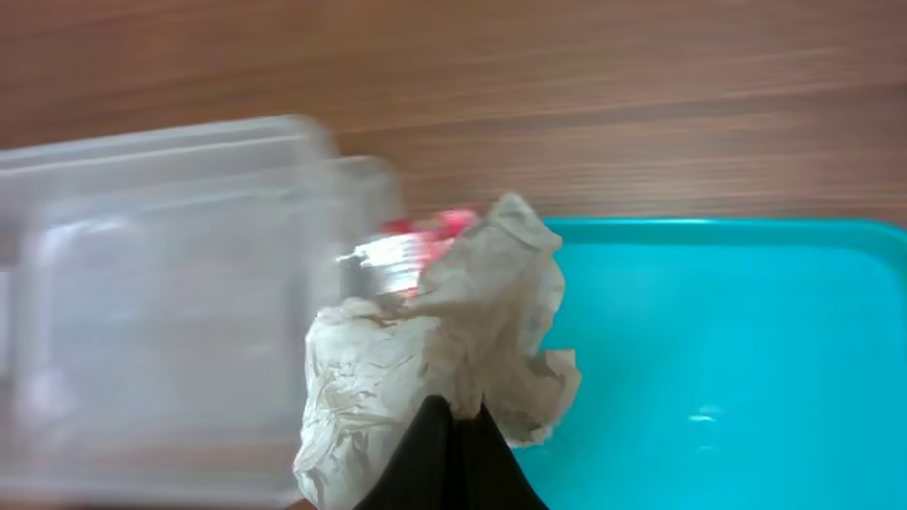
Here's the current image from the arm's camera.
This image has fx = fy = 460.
<question>If the robot kept only the left half of the image, would the part of the teal tray at x=737, y=353 still be visible?</question>
<answer>No.</answer>
<question>Which way, left or right, should you tell someone standing behind the camera and facing the same way to turn so the teal tray at x=737, y=353 is straight ahead?</question>
<answer>Right.</answer>
